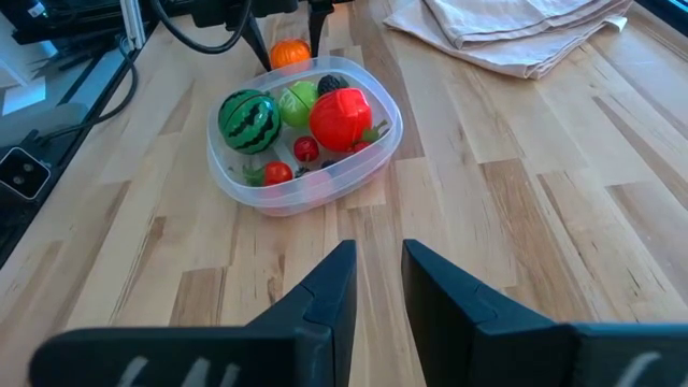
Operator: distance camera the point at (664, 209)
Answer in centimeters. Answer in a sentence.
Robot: The point at (664, 209) has a depth from the camera of 25.8 centimeters.
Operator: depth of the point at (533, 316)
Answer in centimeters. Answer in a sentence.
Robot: The estimated depth of the point at (533, 316) from the camera is 6.2 centimeters.
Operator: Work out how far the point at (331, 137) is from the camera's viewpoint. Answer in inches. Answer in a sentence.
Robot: From where the picture was taken, the point at (331, 137) is about 11.8 inches away.
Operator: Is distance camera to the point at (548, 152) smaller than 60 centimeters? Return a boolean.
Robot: True
